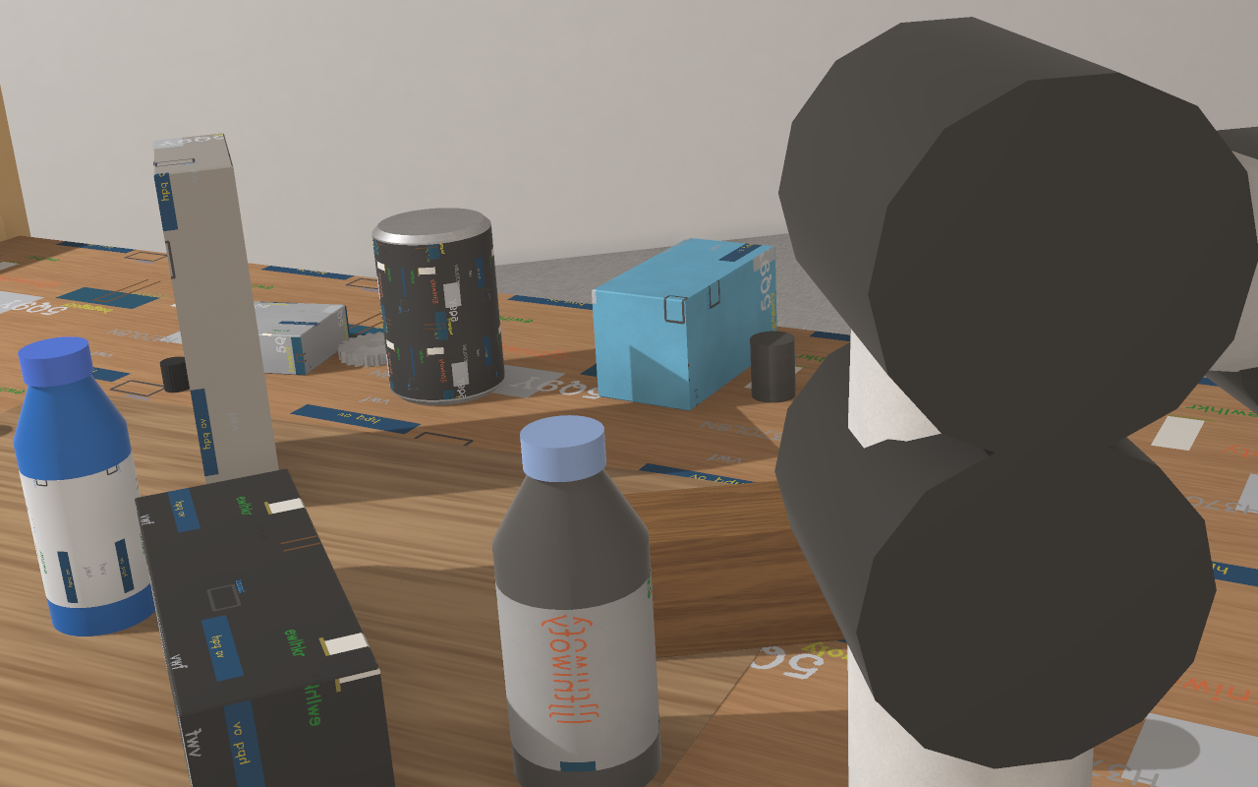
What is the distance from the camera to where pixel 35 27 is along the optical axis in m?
3.698

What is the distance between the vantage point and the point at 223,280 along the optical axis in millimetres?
783

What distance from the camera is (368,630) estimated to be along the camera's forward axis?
0.698 m

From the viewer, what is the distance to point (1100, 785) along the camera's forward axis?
561 millimetres

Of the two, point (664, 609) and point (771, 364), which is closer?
point (664, 609)

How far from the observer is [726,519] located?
0.657 meters

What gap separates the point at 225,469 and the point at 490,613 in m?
0.197

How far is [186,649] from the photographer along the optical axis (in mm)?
546

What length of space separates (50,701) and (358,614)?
138 millimetres

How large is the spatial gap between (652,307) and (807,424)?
495 millimetres

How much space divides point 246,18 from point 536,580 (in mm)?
3523

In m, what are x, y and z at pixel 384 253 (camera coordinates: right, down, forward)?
(-0.149, -0.085, 0.932)

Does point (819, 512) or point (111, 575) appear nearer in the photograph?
point (819, 512)

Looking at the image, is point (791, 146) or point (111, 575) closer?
point (791, 146)

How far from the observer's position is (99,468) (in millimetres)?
684

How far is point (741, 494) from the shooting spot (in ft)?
2.231

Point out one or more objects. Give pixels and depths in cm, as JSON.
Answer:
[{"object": "box", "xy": [261, 640], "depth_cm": 54.9}]

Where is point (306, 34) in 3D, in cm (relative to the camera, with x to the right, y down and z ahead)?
(-80.8, -89.7, 383.1)
